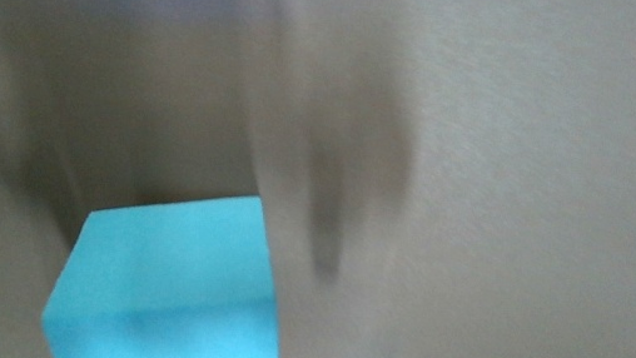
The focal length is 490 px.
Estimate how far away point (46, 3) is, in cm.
14.5
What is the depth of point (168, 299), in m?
0.119
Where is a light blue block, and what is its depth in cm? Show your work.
Location: (159, 321)
Edge pixels: (48, 339), (276, 320)
Size in pixels = √((276 − 48)² + (339 − 320)²) = 229 px
Physical size ≈ 5.6 cm
Distance from the camera = focal length × physical size / size in pixels = 490 × 5.6 / 229 = 12.0 cm
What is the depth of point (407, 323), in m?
0.187
